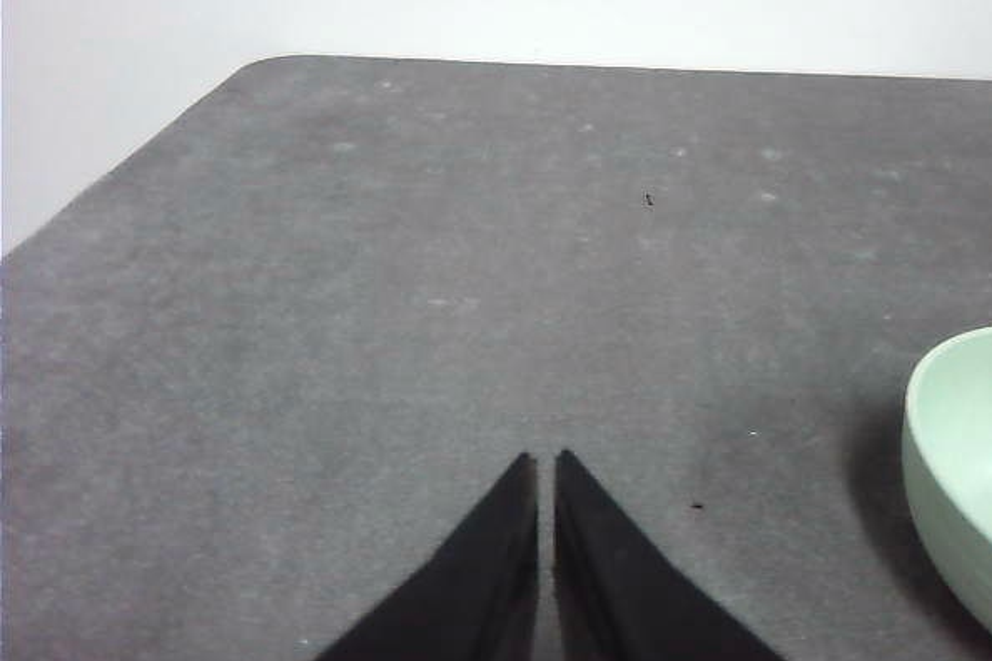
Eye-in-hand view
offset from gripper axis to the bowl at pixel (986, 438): 15.6 centimeters right, 7.4 centimeters down
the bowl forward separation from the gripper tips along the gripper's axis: 13.3 centimeters
